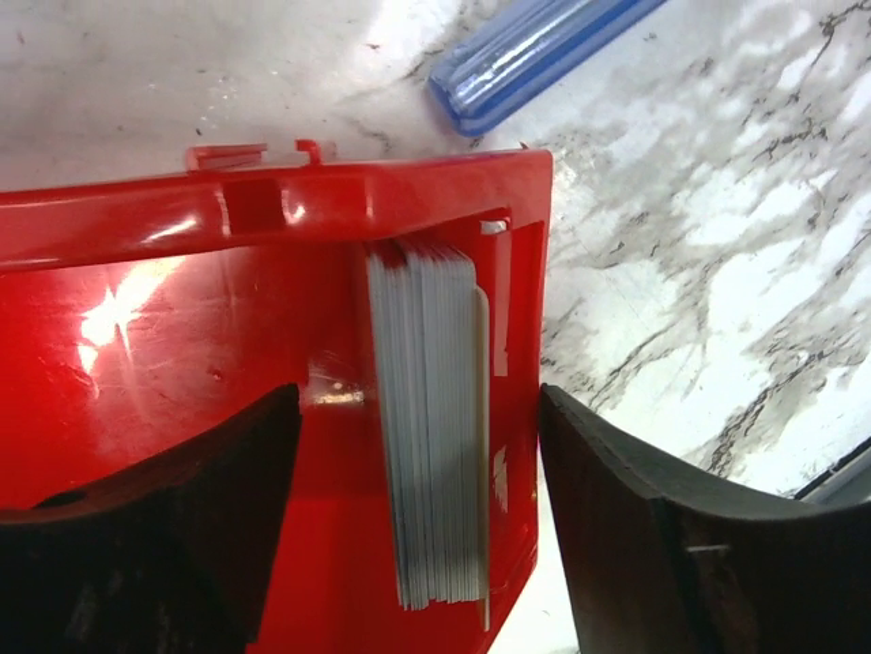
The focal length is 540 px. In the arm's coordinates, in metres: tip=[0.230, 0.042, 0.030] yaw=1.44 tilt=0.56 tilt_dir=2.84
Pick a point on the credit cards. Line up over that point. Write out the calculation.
Credit cards: at (436, 438)
Spot straight below the gripper: (418, 400)
Gap right in the image ≈ 0.002 m
Gap up in the image ≈ 0.009 m, ignoring height (the point only appears below the landing spot because of the viewpoint)
Image right, in the arm's axes = (cos(yaw), sin(yaw)) = (cos(1.44), sin(1.44)) = (0.130, 0.991)
Image up, in the arm's axes = (-sin(yaw), cos(yaw)) = (-0.991, 0.130)
Move = gap right · image right + gap up · image up = 0.002 · (0.130, 0.991) + 0.009 · (-0.991, 0.130) = (-0.009, 0.003) m
Goal = tip + move = (0.230, 0.042) + (-0.009, 0.003) = (0.221, 0.045) m
Distance to move = √((-0.009)² + 0.003²) = 0.009 m
Lined up before the move (within 0.02 m)? 0.009 < 0.02, so yes
